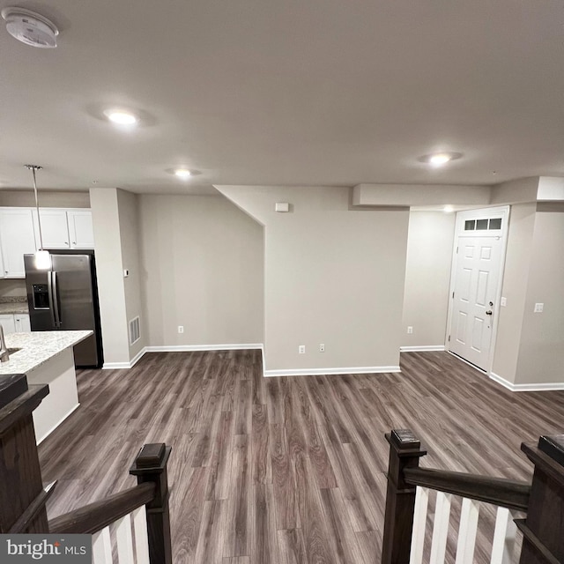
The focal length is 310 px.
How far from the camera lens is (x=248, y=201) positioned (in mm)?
4023

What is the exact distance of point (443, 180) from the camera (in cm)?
353

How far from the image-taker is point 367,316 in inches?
173

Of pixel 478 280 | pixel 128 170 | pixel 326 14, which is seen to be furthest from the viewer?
pixel 478 280

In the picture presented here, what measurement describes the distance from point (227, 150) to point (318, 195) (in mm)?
1982

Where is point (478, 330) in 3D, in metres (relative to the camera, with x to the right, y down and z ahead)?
(3.00, 0.73, 4.67)

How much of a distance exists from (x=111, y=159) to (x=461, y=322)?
533 centimetres

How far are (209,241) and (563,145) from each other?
4.38 meters

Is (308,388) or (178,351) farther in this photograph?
(178,351)

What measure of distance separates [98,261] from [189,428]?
106 inches

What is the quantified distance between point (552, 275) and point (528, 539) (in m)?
4.19

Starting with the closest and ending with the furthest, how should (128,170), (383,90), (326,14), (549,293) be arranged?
(326,14) < (383,90) < (128,170) < (549,293)

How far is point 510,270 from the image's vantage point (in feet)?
13.3

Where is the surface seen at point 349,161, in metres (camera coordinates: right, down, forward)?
(0.59, -1.06, 2.69)

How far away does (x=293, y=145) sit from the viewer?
87.7 inches

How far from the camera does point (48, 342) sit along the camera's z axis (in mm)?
3076

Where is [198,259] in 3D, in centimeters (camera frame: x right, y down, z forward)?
(-140, -38, 514)

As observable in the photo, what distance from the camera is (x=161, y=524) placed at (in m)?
1.19

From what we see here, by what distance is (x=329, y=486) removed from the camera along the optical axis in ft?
7.81

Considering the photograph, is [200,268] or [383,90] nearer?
[383,90]

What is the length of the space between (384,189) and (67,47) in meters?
3.45

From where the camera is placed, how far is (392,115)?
65.2 inches
